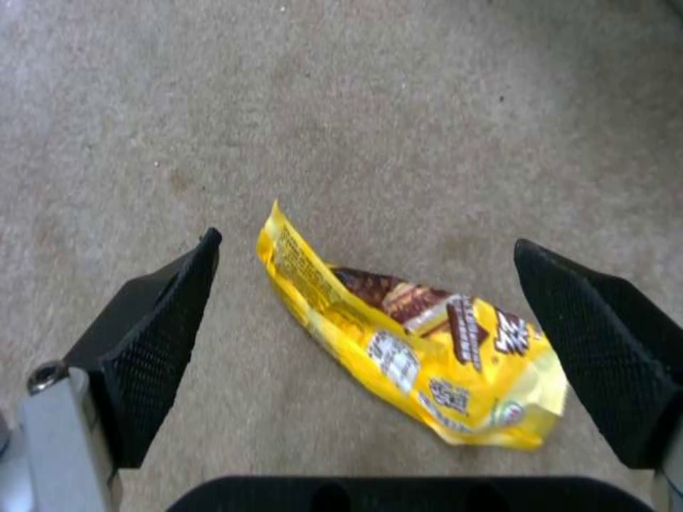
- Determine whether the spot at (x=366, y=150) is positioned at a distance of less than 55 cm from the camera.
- Yes.
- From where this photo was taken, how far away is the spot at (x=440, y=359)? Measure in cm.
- 22.8 cm.
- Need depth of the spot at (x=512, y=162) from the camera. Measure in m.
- 0.265 m.
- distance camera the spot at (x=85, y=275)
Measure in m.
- 0.271 m.
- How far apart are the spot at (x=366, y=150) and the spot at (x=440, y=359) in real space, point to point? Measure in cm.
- 13.1 cm.
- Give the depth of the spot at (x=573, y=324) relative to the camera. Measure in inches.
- 3.7 in.
